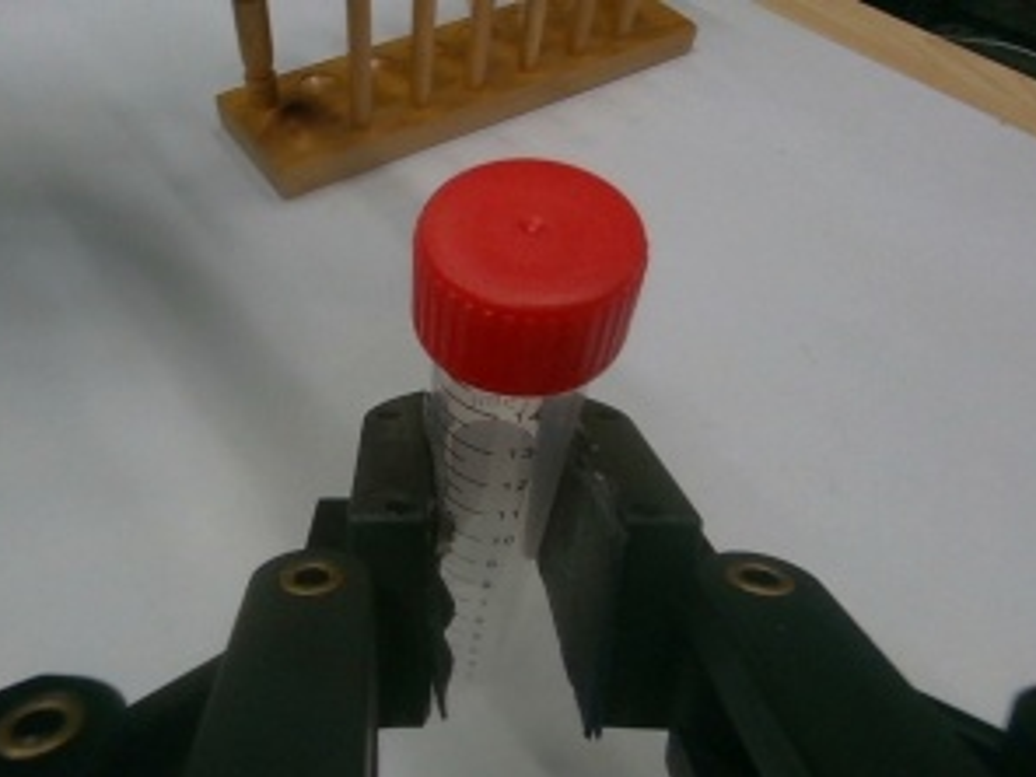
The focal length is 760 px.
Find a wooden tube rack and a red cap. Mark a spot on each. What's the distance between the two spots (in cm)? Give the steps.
Wooden tube rack: at (320, 120), depth ≈ 33.4 cm
Red cap: at (533, 246), depth ≈ 6.6 cm
Difference in the image plane ≈ 12.7 cm
Depth difference = 33.4 − 6.6 = 26.8 cm
Distance = √(difference in the image plane² + depth difference²) = √(12.7² + 26.8²) = 29.7 cm
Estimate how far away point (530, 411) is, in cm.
7.5
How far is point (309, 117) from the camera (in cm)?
33.5
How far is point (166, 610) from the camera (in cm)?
21.5
